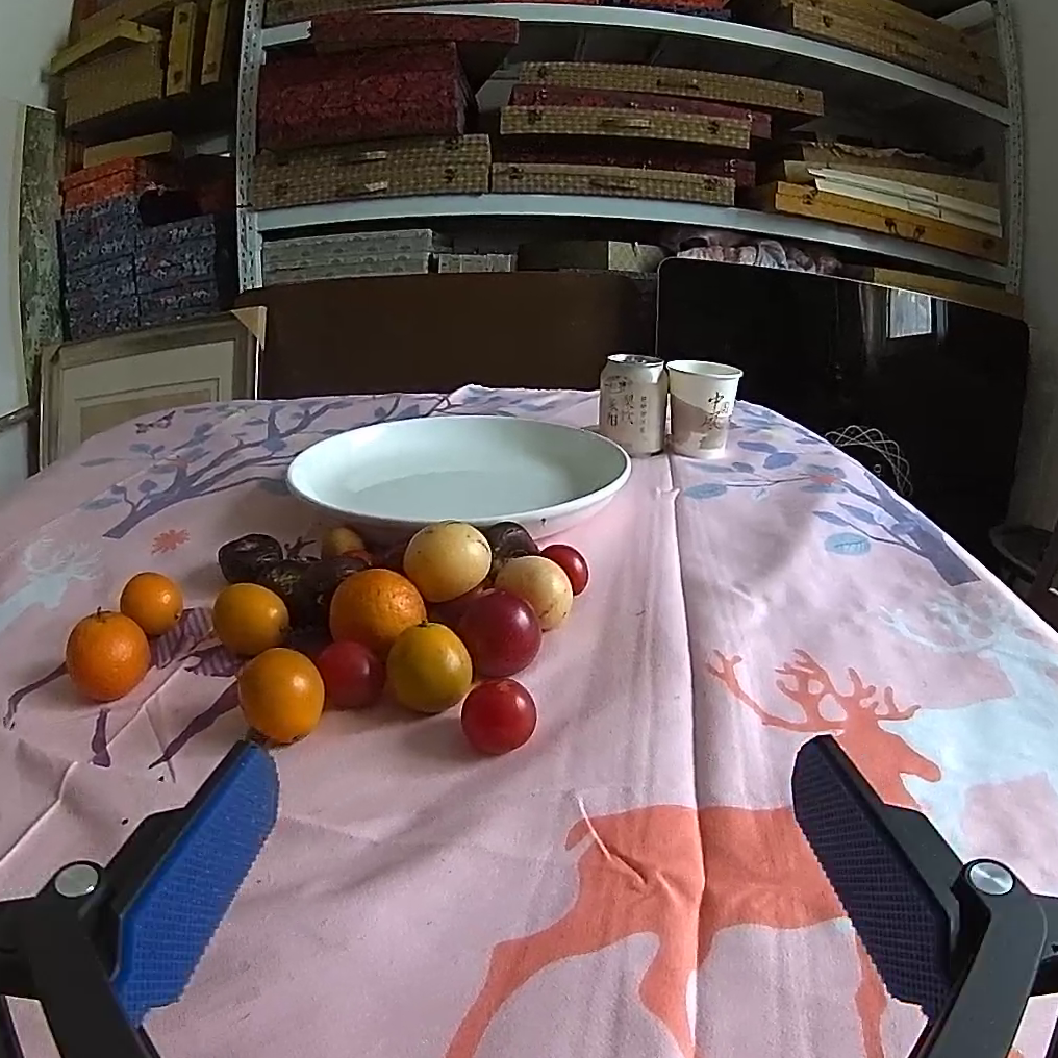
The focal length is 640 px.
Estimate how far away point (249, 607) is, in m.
0.29
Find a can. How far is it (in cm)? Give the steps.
Location: (635, 382)
Opposite edges: (599, 403), (665, 406)
Apparent size = sqrt((665 - 599)**2 + (406 - 403)**2) = 66 px
True size ~ 6.2 cm
Depth = focal length * true size / apparent size = 640 * 6.2 / 66 = 60.1 cm
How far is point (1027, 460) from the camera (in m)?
1.28
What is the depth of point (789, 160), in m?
1.17
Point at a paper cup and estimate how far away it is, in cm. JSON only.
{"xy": [699, 387], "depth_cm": 55.6}
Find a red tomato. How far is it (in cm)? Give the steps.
Location: (352, 674)
Opposite edges: (342, 640), (363, 706)
Apparent size = sqrt((363 - 342)**2 + (706 - 640)**2) = 69 px
True size ~ 3.0 cm
Depth = focal length * true size / apparent size = 640 * 3.0 / 69 = 27.8 cm
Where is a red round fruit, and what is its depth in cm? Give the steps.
Location: (496, 716)
Opposite edges: (463, 727), (534, 704)
Apparent size = sqrt((534 - 463)**2 + (727 - 704)**2) = 75 px
True size ~ 2.9 cm
Depth = focal length * true size / apparent size = 640 * 2.9 / 75 = 24.7 cm
